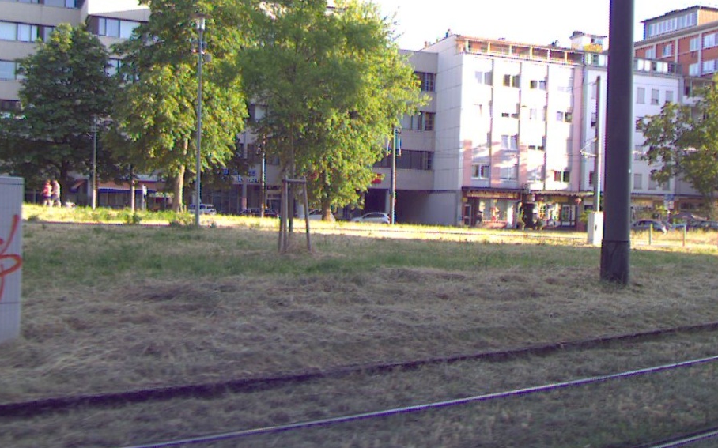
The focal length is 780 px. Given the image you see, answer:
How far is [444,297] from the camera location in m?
9.23

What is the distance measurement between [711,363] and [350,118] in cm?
4530

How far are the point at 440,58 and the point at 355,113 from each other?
28.1 meters

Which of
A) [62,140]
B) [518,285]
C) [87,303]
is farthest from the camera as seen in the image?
[62,140]

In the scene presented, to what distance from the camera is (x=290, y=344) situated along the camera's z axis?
667cm

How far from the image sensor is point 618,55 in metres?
11.9

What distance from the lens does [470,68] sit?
76.7 m

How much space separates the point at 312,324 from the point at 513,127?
7440 centimetres

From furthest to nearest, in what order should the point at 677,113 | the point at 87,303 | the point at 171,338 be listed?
the point at 677,113 > the point at 87,303 > the point at 171,338

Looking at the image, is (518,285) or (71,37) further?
(71,37)

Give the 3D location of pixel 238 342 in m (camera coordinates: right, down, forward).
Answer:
(-1.00, 0.94, 6.42)

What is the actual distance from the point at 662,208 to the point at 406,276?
230 ft

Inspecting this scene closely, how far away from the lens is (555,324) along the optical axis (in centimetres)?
860

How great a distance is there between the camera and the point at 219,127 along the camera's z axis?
148ft

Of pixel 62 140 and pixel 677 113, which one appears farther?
pixel 677 113

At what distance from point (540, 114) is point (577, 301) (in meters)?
73.4

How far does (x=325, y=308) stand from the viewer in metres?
7.77

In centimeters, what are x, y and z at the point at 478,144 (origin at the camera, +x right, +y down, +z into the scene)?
(1166, -751, 7743)

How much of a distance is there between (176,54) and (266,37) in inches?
1228

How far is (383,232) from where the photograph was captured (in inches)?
841

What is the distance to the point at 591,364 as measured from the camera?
24.2 feet

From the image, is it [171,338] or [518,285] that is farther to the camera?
[518,285]

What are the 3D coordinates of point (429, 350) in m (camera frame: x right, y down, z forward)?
(0.63, 1.10, 7.12)
